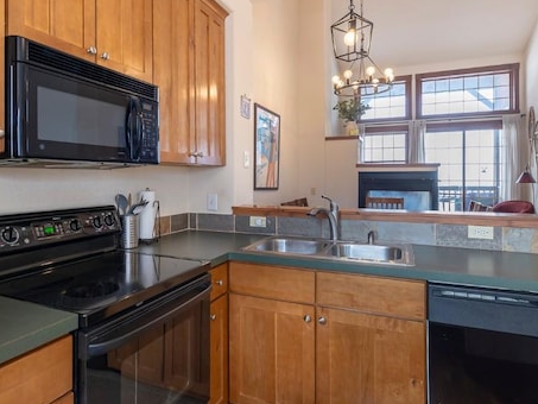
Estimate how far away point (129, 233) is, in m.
2.016
